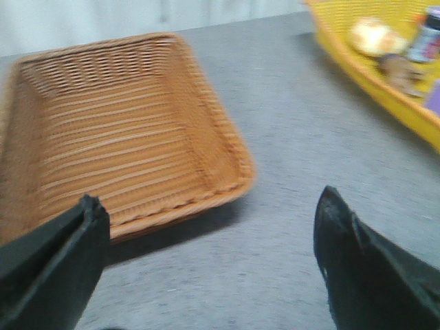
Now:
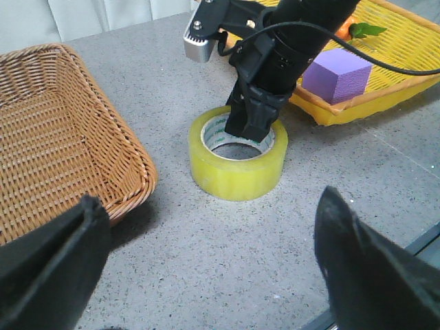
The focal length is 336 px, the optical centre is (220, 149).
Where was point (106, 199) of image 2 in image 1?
[198, 186]
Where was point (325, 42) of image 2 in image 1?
moved
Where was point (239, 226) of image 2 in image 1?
hidden
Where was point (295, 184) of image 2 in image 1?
[391, 207]
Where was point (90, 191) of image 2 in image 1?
[182, 177]
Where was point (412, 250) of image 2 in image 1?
out of view
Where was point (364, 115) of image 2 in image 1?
out of view
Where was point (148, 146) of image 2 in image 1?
hidden
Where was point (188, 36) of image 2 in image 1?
moved
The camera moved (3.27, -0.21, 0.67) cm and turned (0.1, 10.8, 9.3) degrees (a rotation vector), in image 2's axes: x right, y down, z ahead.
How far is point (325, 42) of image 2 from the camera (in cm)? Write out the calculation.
In image 1: it moved, so can't triangulate
Depth by eye ≈ 28.2 cm
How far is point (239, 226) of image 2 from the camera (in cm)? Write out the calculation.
In image 1: hidden, so can't triangulate
Depth by eye ≈ 34.3 cm
